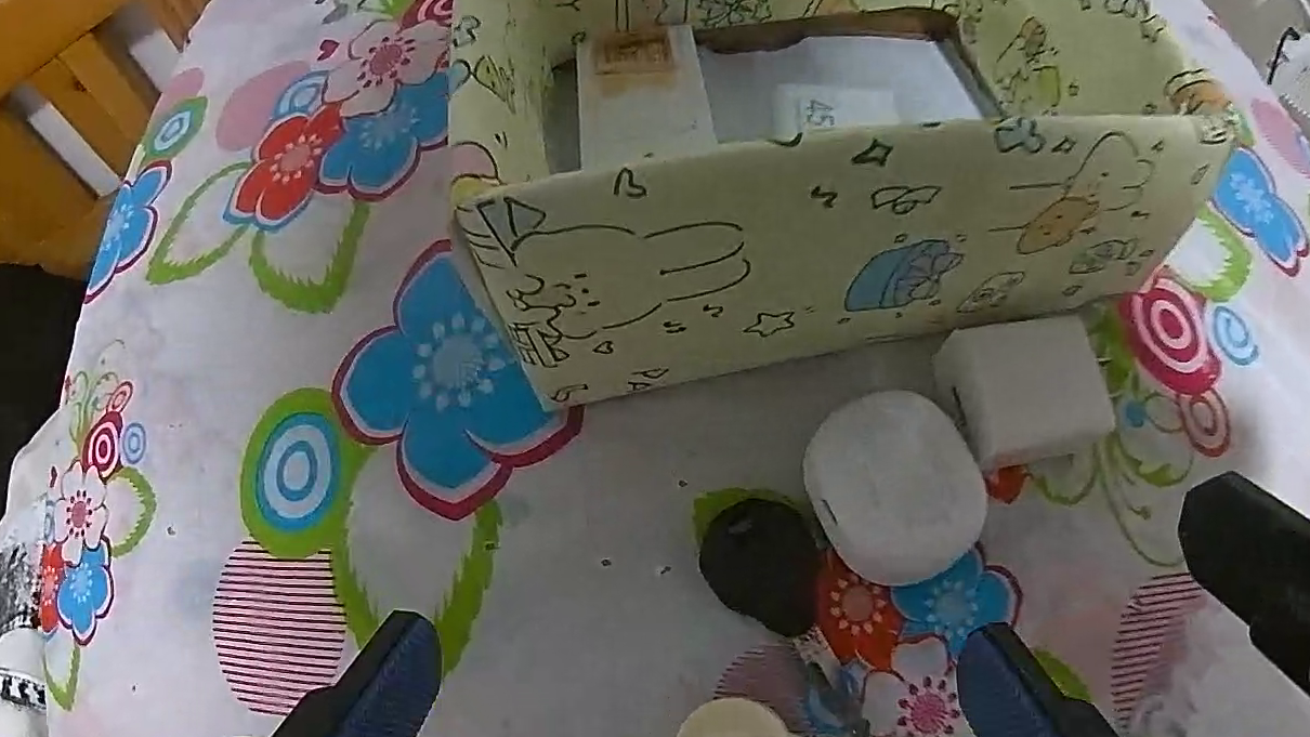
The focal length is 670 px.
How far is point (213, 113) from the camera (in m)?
0.259
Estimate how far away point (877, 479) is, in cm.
17.0
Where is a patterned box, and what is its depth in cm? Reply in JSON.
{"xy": [795, 250], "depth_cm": 13.5}
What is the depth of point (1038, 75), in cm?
19.0
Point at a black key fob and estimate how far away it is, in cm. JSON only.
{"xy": [759, 557], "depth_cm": 17.9}
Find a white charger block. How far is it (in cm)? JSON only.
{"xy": [1021, 394], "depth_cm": 17.3}
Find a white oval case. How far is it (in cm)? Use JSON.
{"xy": [892, 491], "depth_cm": 16.9}
